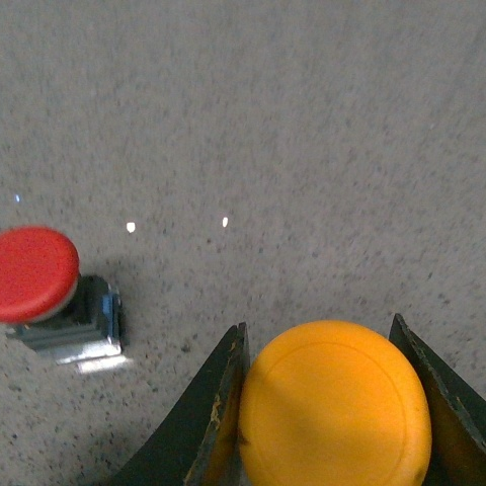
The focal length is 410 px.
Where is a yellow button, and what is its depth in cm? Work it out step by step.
Position in the image: (334, 409)
Opposite edges: (240, 403), (426, 403)
Apparent span = 426 - 240 = 186 px
True span ≈ 3.6 cm
Depth = focal length * true span / apparent span = 410 * 3.6 / 186 = 7.9 cm
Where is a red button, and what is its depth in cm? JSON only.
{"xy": [24, 273], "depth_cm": 14.1}
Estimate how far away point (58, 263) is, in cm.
14.4
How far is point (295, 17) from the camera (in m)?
0.373
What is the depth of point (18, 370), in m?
0.194
